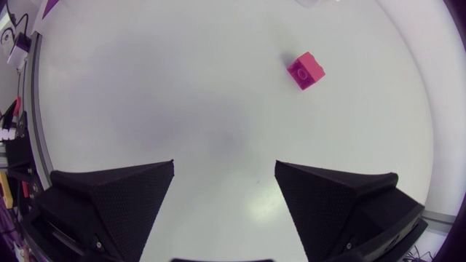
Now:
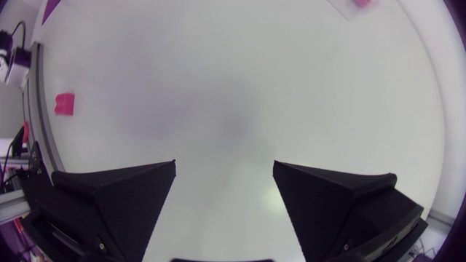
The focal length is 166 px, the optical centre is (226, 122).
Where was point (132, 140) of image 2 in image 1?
[99, 105]
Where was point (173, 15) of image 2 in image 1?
[147, 9]
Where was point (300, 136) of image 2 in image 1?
[244, 102]
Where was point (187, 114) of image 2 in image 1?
[144, 82]
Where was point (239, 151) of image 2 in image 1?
[183, 112]
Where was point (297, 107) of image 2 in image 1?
[241, 75]
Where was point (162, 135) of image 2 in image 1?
[122, 99]
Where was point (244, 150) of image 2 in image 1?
[187, 112]
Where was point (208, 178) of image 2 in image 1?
[155, 138]
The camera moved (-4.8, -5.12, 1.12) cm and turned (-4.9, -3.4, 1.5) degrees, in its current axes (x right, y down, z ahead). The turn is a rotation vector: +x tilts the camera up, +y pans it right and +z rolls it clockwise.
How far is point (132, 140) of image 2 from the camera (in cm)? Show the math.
Match in image 1: (99, 105)
Lens distortion: too large to triangulate
Estimated depth ≈ 16.2 cm
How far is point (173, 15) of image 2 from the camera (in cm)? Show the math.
Match in image 1: (147, 9)
Lens distortion: too large to triangulate
Estimated depth ≈ 16.5 cm
